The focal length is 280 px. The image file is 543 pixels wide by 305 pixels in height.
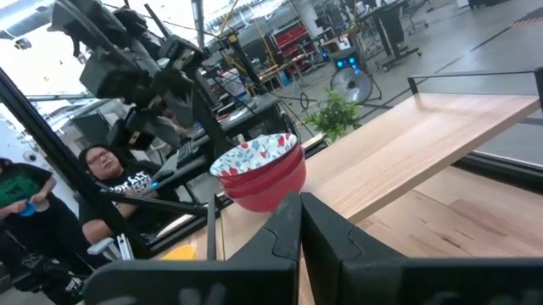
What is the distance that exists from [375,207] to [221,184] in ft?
0.622

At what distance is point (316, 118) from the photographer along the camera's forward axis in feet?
2.512

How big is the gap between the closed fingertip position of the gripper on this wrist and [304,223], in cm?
2.4

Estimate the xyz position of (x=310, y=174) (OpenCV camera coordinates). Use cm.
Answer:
(5.8, 3.1, 41.0)

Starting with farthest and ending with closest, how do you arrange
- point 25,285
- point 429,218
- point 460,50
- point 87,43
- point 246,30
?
1. point 246,30
2. point 460,50
3. point 25,285
4. point 429,218
5. point 87,43

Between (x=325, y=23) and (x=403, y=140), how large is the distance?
381.4 cm

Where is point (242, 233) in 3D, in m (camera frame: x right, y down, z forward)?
(-0.039, 0.105, 0.360)

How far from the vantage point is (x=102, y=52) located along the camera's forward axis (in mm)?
347

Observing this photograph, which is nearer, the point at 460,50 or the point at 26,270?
the point at 26,270

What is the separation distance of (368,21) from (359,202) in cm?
392.8

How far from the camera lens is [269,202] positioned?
1.068ft

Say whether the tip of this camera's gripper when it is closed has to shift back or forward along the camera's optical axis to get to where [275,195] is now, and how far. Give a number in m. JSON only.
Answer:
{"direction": "forward", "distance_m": 0.213}

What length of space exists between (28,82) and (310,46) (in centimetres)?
348.8

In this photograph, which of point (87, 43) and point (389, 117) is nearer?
point (87, 43)

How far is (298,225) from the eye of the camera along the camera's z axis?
0.075 m

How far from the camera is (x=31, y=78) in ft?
10.332

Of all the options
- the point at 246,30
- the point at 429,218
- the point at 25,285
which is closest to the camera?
the point at 429,218

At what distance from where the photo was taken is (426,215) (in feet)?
1.399

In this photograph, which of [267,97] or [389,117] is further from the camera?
[267,97]

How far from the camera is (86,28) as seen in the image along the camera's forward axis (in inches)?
13.47

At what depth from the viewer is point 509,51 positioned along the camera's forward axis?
2525 millimetres

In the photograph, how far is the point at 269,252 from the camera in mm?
61

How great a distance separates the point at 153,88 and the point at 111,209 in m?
0.500

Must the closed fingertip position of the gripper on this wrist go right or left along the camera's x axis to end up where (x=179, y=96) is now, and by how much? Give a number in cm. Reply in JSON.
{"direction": "left", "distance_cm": 14.3}

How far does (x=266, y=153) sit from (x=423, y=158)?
0.204 metres

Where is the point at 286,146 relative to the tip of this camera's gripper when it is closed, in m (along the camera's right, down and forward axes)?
(0.010, -0.027, 0.271)

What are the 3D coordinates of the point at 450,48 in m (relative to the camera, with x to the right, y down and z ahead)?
(2.073, -1.219, 3.160)
